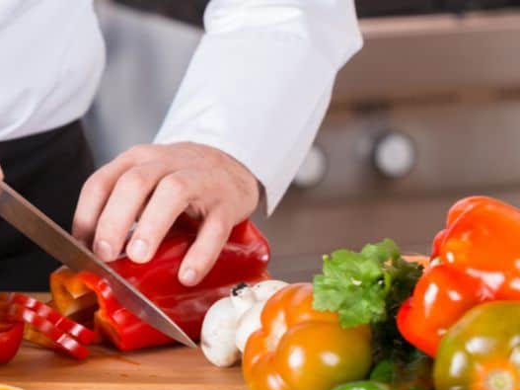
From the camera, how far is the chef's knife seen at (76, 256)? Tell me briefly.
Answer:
About 134 cm.
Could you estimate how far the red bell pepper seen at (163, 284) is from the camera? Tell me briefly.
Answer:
About 137 cm.
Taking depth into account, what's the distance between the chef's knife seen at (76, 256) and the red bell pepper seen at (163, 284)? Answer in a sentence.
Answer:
My estimate is 7 cm.
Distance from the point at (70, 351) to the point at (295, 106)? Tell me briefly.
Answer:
Estimated: 31 cm.
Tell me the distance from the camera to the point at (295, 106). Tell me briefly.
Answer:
Approximately 151 cm.
